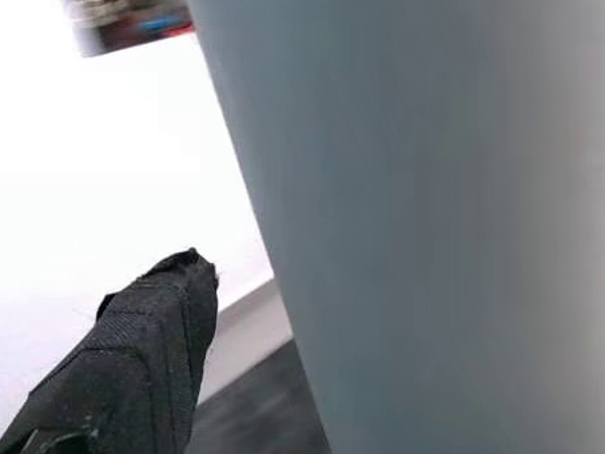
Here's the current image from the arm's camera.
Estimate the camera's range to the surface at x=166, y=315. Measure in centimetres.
About 8.1 centimeters
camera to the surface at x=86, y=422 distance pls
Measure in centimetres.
About 6.3 centimeters
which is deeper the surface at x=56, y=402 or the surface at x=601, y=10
The surface at x=56, y=402
